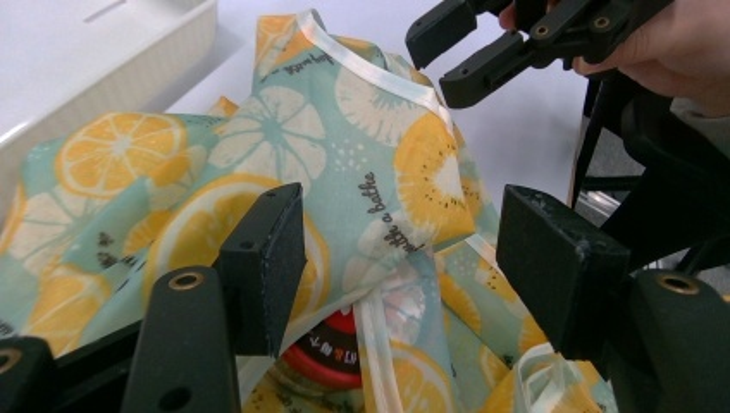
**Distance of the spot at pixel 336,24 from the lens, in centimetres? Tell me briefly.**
The range from the camera to the spot at pixel 336,24 is 31.7 centimetres.

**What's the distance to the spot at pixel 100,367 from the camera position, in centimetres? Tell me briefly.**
From the lens, the spot at pixel 100,367 is about 6.3 centimetres away.

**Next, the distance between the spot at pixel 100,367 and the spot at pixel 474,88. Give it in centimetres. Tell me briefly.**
distance from the spot at pixel 100,367 to the spot at pixel 474,88 is roughly 16.5 centimetres

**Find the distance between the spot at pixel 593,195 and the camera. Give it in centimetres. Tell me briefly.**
Along the camera's viewing axis, the spot at pixel 593,195 is 133.8 centimetres out.

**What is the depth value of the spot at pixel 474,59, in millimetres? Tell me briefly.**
The estimated depth of the spot at pixel 474,59 from the camera is 166 millimetres.

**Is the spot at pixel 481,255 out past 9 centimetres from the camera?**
yes

